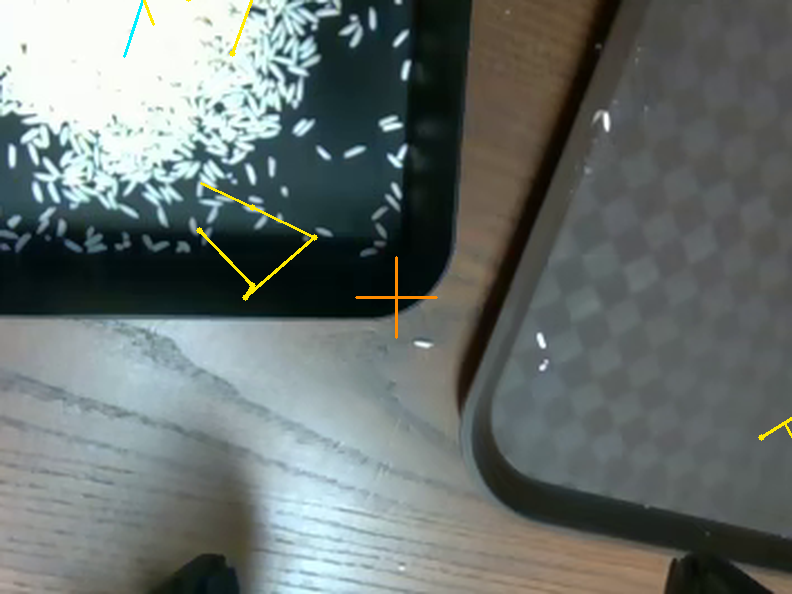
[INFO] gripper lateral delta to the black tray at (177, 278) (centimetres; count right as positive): -8.7
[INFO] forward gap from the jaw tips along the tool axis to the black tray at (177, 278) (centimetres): 14.7
